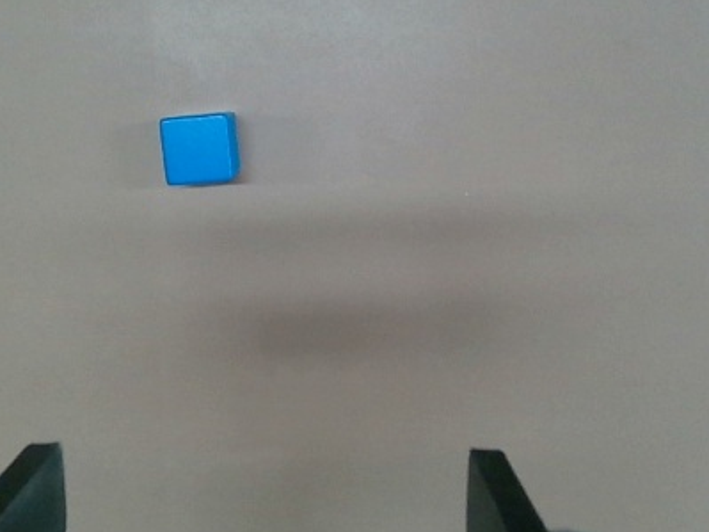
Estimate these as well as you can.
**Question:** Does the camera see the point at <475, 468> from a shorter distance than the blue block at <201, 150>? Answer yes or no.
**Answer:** Yes

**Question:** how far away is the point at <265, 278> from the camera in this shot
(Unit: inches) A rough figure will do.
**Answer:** Roughly 22 inches

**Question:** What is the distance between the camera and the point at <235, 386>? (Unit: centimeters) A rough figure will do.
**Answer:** Roughly 59 centimeters

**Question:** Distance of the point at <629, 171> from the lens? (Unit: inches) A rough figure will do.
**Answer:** Roughly 22 inches

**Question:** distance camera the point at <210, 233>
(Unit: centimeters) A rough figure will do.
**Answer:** Roughly 56 centimeters

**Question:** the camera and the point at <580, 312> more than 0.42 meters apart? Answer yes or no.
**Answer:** Yes

